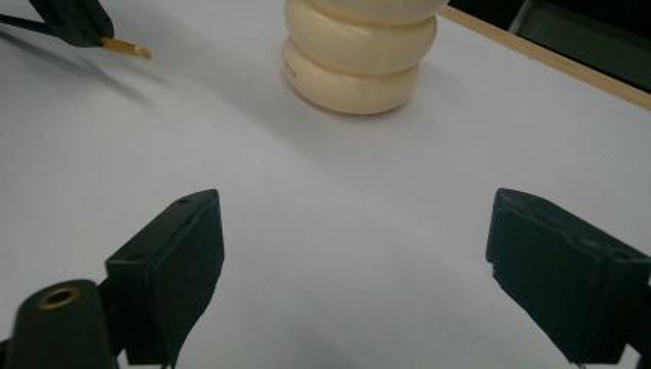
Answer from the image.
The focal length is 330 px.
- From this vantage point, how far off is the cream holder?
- The depth is 19.6 centimeters.
